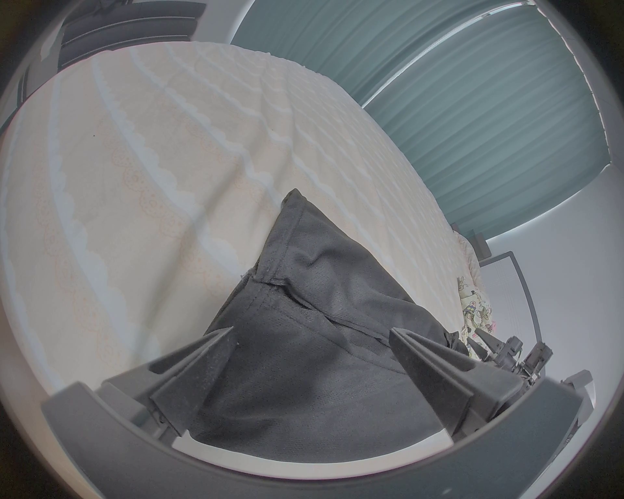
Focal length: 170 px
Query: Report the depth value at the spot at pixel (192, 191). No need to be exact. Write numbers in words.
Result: One hundred eleven millimetres
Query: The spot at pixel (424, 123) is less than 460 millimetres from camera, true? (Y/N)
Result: N
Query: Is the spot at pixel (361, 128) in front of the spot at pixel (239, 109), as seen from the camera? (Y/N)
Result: N
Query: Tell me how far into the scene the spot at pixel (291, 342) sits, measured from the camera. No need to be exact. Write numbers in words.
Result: One hundred thirteen millimetres
